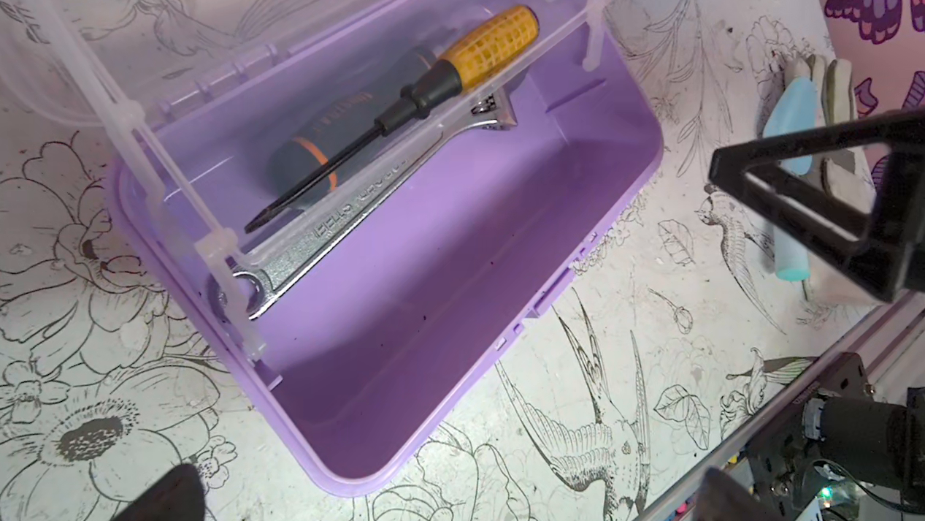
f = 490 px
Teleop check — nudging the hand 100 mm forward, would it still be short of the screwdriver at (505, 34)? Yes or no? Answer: Yes
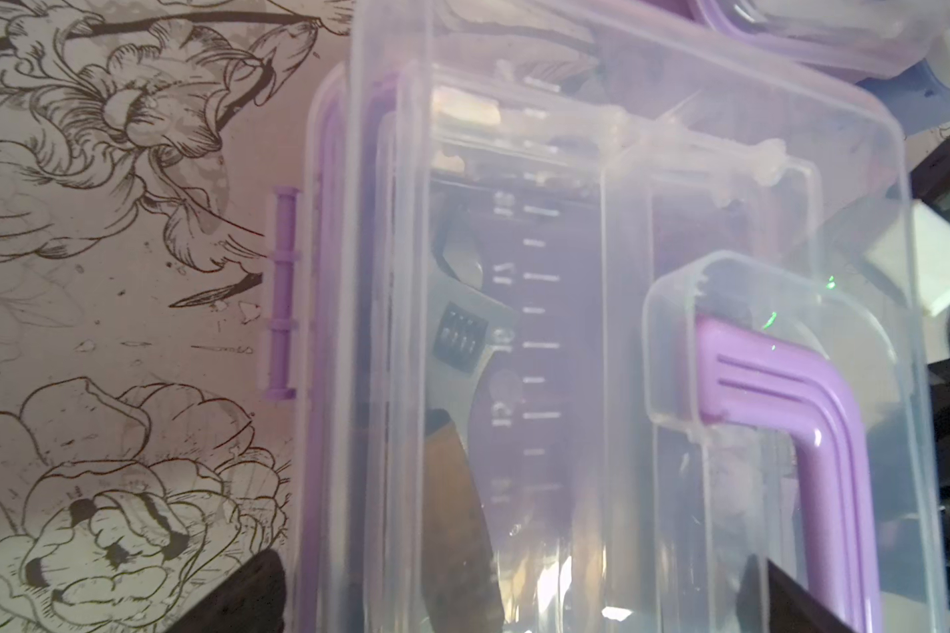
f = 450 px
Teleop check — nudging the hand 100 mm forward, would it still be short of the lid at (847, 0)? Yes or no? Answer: Yes
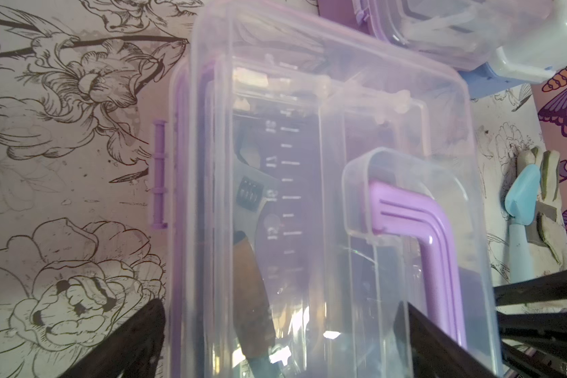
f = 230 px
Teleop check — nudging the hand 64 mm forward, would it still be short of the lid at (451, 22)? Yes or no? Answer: Yes
